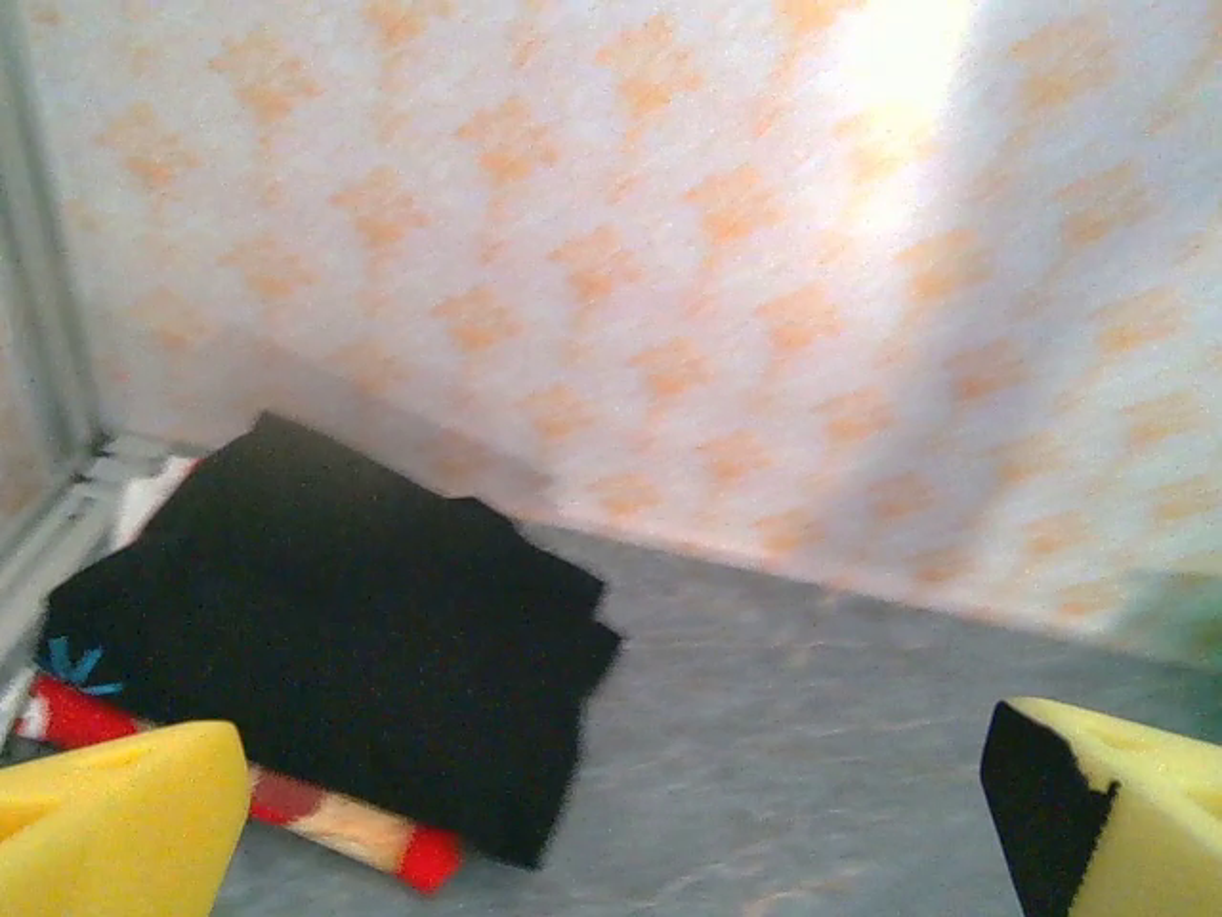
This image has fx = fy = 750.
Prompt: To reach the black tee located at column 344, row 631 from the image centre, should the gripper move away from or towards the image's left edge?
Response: Towards

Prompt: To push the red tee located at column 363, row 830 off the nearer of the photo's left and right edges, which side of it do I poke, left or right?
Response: Right

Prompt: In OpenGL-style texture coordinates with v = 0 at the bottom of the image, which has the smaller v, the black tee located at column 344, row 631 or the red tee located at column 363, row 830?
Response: The red tee

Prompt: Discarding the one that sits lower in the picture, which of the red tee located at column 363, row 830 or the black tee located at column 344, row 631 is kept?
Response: The black tee

